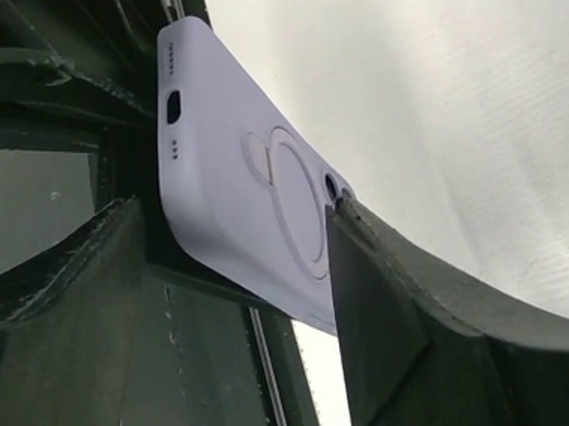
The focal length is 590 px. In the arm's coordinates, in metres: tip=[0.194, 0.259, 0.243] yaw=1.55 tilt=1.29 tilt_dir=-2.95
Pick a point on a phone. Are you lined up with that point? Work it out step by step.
Phone: pixel (246, 189)
Spot straight below the gripper: (235, 211)
Error right in the image ≈ -0.005 m
Error up in the image ≈ 0.009 m
Image right, in the arm's axes = (cos(yaw), sin(yaw)) = (cos(1.55), sin(1.55)) = (0.021, 1.000)
Image up, in the arm's axes = (-sin(yaw), cos(yaw)) = (-1.000, 0.021)
Move = error right * image right + error up * image up = -0.005 * (0.021, 1.000) + 0.009 * (-1.000, 0.021) = (-0.009, -0.005) m
Target = tip + move = (0.194, 0.259) + (-0.009, -0.005) = (0.185, 0.254) m
Length of the move = sqrt((-0.009)^2 + (-0.005)^2) = 0.010 m
Lined up (within 0.02 m)? 0.010 < 0.02, so yes
